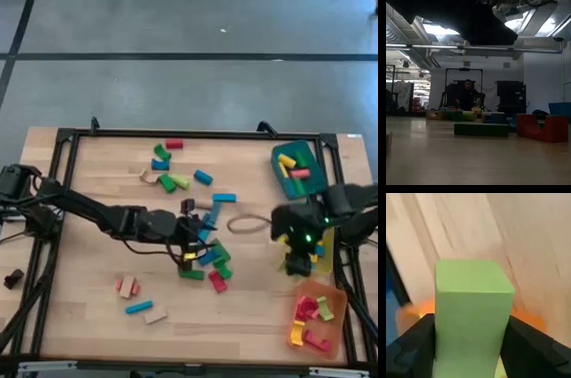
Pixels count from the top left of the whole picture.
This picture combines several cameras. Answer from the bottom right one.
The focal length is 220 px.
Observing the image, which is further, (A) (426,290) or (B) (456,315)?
(A) (426,290)

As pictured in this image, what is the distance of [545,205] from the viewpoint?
22.1 cm

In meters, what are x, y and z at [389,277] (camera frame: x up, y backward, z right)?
(0.013, -0.363, -0.156)

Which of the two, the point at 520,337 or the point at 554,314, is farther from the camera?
the point at 554,314

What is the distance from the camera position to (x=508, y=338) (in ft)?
0.309

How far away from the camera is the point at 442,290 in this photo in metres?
0.078

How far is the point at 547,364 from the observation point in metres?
0.067

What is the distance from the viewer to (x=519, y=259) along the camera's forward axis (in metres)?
0.251

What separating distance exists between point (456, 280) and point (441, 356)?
3.4 cm

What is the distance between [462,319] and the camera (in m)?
0.085

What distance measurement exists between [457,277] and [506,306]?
2.2 centimetres

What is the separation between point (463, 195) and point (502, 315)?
0.205 metres

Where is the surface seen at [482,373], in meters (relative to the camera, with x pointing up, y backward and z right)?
(-0.041, -0.103, 0.001)

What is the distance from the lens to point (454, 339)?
0.089 meters

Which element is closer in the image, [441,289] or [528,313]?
[441,289]

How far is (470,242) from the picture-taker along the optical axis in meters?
0.271
